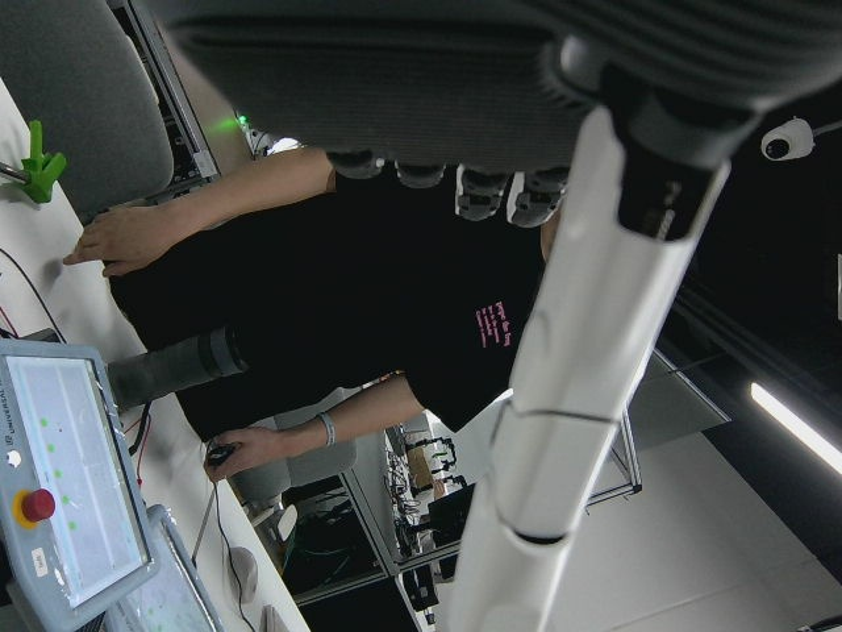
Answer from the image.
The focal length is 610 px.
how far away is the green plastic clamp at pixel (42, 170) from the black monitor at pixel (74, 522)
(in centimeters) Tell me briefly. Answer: Around 57.0 cm, point to point.
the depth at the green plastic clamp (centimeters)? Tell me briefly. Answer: 93.1 cm or so.
